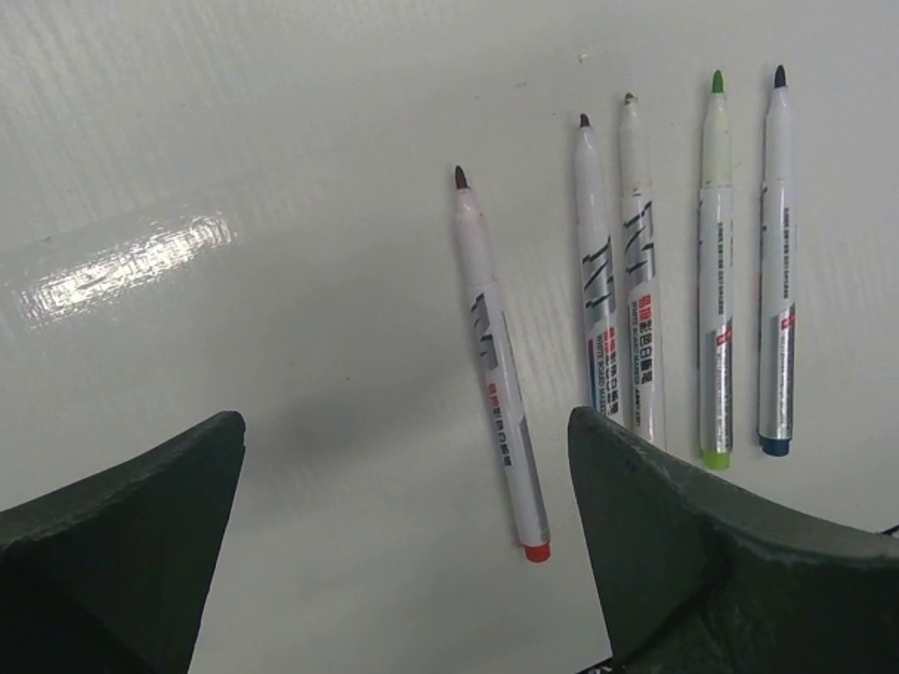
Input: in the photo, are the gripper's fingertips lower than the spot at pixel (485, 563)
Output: Nope
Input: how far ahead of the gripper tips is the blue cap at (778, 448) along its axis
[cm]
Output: 2.4
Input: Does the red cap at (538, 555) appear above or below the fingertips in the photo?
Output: Below
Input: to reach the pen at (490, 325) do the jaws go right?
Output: Yep
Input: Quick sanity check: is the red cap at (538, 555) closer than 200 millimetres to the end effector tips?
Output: Yep
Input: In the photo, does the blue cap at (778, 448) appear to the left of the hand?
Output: Nope
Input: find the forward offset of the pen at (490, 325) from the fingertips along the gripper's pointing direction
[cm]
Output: 4.0
